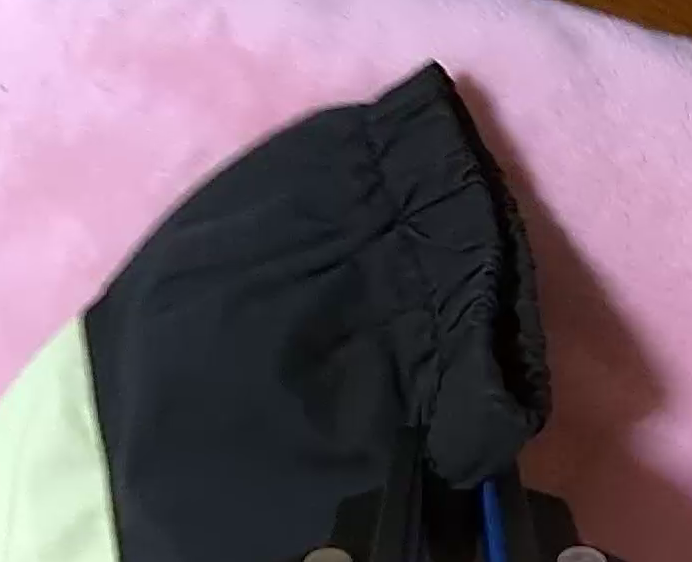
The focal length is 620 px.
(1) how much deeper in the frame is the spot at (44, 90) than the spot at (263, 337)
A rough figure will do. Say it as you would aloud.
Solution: Eighteen centimetres.
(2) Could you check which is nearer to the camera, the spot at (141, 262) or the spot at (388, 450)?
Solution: The spot at (388, 450).
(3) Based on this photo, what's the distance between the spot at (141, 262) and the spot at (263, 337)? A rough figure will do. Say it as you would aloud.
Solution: Eight centimetres.
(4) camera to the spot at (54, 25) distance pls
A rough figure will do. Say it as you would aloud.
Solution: Thirty-six centimetres.
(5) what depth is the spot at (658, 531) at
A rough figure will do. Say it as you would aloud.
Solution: Eleven centimetres.
